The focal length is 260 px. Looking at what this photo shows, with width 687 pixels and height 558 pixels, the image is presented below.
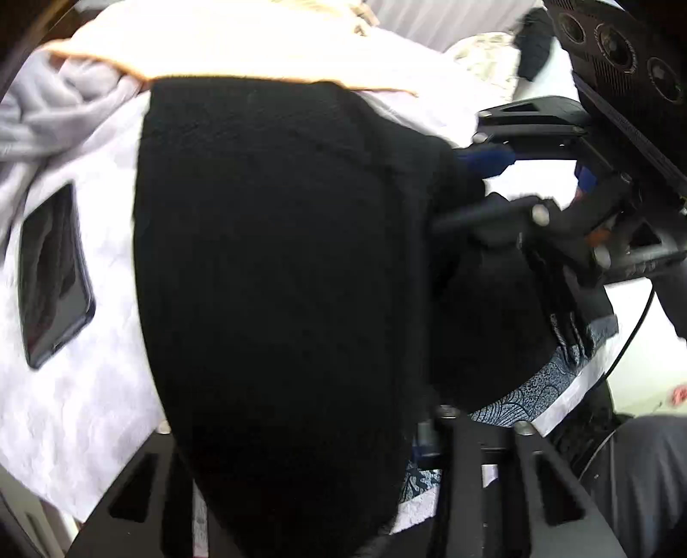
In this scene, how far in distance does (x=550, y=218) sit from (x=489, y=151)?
46 millimetres

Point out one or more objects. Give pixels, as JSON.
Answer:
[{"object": "dark phone", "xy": [51, 274]}, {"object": "blue patterned cloth", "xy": [528, 394]}, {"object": "black pants", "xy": [275, 266]}, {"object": "lilac blanket", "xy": [77, 386]}]

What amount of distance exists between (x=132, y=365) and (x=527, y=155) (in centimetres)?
24.0

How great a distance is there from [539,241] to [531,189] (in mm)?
424

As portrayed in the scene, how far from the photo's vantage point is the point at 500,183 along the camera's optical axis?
12.68 inches

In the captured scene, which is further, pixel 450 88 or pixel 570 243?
pixel 450 88

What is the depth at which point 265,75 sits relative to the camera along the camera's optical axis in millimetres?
242

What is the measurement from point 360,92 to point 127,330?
1.314ft

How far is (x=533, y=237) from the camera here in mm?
85

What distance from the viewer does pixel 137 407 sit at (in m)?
0.10

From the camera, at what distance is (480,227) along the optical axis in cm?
9.0

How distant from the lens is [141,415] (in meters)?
0.10

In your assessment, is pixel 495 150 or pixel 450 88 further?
pixel 450 88

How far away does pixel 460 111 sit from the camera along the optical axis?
0.42 m

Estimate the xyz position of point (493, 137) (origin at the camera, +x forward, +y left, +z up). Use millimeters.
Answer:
(105, -77, 80)

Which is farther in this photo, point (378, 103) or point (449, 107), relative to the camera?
point (449, 107)

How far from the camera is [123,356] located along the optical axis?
0.10 meters

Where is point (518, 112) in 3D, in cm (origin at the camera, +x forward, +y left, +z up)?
(10.4, -10.2, 10.6)
